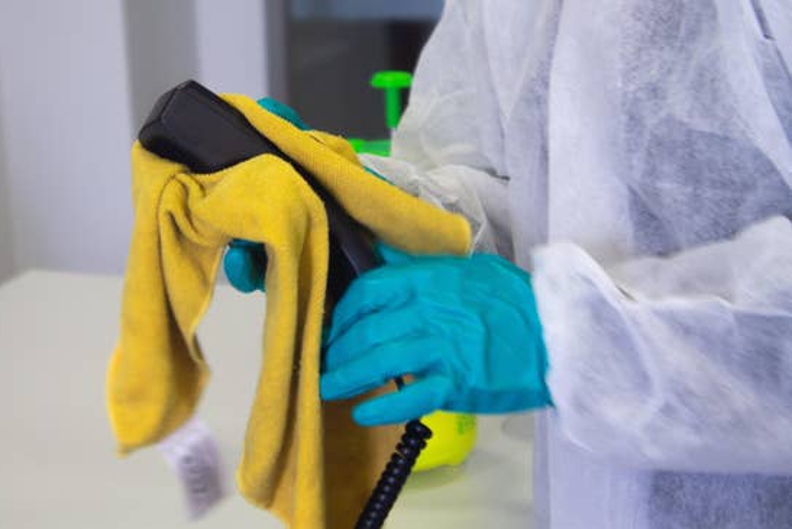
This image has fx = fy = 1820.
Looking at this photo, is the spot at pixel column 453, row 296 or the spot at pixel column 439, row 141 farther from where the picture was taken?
spot at pixel column 439, row 141
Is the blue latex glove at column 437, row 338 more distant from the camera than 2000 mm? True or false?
false
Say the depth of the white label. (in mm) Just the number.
1205
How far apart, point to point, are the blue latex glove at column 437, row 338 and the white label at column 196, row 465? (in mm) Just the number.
201
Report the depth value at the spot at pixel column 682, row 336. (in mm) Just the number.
1092
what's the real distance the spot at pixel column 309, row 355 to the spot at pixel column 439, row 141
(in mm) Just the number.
397
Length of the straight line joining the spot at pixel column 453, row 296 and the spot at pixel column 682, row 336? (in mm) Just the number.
140
